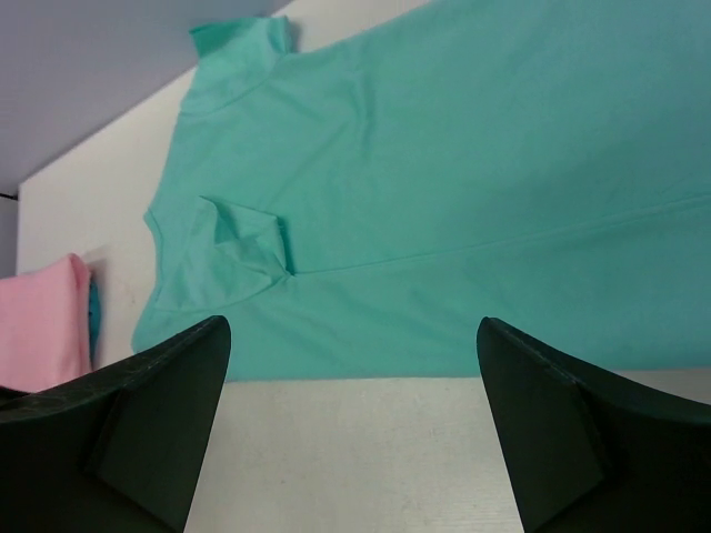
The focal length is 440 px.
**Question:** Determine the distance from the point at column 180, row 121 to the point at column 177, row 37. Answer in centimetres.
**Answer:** 9.8 cm

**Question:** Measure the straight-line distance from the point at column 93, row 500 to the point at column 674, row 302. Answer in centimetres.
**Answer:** 32.0 cm

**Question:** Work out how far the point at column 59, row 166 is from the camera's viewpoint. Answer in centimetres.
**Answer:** 69.5 cm

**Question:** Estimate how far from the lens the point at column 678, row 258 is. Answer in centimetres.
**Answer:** 27.8 cm

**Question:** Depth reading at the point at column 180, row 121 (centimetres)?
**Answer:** 55.5 cm

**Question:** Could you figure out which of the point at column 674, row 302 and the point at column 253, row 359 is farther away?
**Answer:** the point at column 253, row 359

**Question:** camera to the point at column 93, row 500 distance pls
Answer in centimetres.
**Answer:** 7.4 cm

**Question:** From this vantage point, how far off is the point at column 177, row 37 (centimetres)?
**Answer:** 52.3 cm

